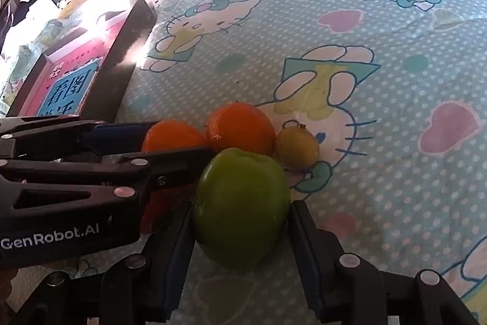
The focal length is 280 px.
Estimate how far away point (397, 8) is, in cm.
17.2
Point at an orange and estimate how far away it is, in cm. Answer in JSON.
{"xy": [240, 125], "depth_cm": 13.7}
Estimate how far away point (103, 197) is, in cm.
7.7
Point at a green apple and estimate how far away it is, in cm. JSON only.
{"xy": [242, 190], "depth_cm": 10.0}
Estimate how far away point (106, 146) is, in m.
0.150
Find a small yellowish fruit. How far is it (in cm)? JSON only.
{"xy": [295, 145], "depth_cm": 13.4}
